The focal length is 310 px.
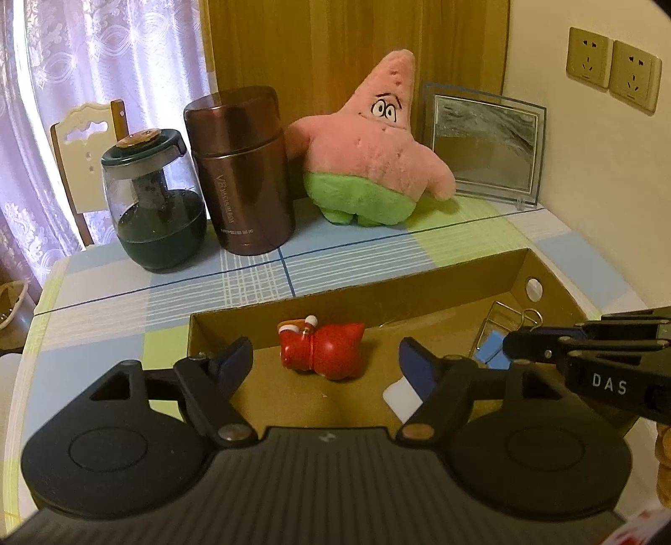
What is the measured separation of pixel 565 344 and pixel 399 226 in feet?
1.00

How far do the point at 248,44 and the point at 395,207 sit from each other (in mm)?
282

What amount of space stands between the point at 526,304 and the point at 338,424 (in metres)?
0.23

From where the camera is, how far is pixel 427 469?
4.8 cm

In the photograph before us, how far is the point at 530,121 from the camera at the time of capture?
387 millimetres

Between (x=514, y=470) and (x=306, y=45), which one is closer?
(x=514, y=470)

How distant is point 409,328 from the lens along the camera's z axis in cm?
29.1

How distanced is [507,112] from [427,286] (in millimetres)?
347

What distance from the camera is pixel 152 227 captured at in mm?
323

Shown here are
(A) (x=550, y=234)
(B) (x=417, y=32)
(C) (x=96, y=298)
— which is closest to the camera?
(C) (x=96, y=298)

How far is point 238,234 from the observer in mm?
365

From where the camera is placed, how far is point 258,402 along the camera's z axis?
0.786 ft

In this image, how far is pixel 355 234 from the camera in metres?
0.40

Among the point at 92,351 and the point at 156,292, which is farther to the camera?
the point at 156,292

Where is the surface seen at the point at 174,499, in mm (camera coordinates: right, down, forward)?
(-26, 40, 38)

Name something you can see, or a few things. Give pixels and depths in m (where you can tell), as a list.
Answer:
- open cardboard box (377, 289): 0.262 m
- dark glass jar (155, 201)
- chair (83, 141): 0.738 m
- brown metal flask (243, 168): 0.318 m
- white scrap (401, 398): 0.226 m
- blue binder clip (492, 350): 0.190 m

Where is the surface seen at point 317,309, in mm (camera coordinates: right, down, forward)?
(-8, 36, 260)

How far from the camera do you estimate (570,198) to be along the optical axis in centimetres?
39.6
